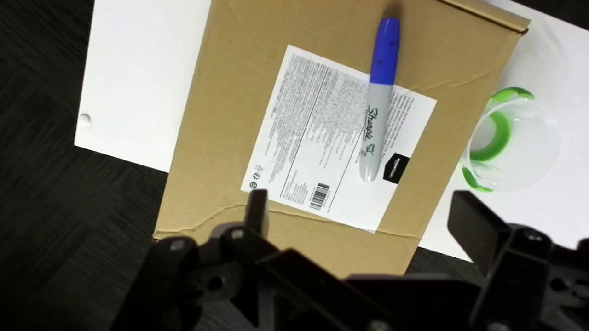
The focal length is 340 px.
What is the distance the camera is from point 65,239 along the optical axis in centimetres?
115.0

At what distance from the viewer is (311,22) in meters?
0.276

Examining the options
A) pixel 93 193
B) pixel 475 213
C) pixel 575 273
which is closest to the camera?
pixel 575 273

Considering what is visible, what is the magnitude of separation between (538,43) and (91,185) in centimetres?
118.9

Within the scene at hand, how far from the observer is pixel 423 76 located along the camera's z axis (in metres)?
0.290

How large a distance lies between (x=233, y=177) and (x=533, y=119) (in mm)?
307

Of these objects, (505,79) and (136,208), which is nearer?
(505,79)

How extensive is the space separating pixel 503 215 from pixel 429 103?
217mm

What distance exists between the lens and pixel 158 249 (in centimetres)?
10.3

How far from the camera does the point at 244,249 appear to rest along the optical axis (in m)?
0.106

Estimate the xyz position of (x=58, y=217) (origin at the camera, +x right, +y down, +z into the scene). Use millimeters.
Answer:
(-791, 169, 1124)

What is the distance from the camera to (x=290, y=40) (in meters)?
0.280

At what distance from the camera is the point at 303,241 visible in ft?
1.102

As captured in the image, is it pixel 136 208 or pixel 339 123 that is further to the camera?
pixel 136 208

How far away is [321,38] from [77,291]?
1.355 metres

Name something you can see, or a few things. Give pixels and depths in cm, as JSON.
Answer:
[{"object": "white label", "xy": [317, 138], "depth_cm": 30.6}, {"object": "marker", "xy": [379, 105], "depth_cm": 28.0}, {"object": "cardboard box", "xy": [206, 147], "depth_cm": 30.5}]

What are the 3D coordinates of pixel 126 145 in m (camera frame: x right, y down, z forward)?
(-0.196, -0.025, 0.391)

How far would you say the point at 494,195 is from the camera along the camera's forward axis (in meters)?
0.413
